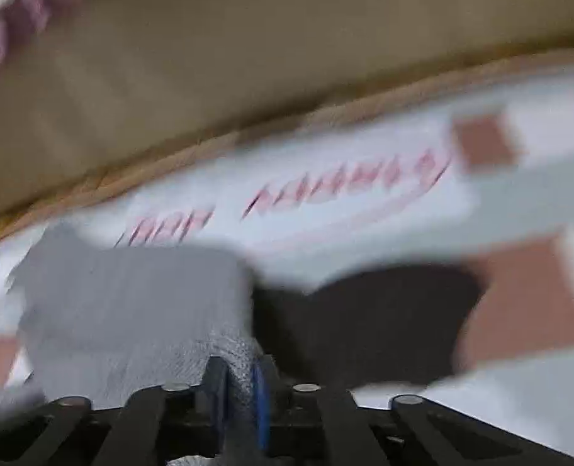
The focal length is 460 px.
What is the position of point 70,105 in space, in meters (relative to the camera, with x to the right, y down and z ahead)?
(-0.231, -0.142, 0.456)

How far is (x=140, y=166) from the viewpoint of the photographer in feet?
1.593

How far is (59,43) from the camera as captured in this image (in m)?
0.404

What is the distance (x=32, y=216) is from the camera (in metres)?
0.528

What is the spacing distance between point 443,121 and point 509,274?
16.2 cm

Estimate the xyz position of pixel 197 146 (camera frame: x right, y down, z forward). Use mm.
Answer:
(-89, -88, 465)

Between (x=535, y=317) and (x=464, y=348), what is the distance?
4.2cm

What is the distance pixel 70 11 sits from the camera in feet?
1.244

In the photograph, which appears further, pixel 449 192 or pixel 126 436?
pixel 449 192

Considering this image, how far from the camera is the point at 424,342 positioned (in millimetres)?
226

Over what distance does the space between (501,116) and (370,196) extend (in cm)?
13.1

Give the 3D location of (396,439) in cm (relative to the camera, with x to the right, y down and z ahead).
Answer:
(2.1, 3.8, 8.1)

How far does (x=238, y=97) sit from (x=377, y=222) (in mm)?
219

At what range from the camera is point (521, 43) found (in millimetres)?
378

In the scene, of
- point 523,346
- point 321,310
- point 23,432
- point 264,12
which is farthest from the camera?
point 264,12

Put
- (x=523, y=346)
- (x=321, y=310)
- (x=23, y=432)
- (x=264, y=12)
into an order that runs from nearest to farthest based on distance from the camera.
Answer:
1. (x=23, y=432)
2. (x=523, y=346)
3. (x=321, y=310)
4. (x=264, y=12)

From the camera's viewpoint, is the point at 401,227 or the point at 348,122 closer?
the point at 401,227

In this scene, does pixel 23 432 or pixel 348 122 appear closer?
pixel 23 432

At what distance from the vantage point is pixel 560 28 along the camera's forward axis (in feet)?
1.183

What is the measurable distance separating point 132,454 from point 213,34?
40.4 cm

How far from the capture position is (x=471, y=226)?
0.893ft

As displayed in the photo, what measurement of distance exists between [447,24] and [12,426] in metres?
0.429

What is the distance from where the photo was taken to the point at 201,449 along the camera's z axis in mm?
91
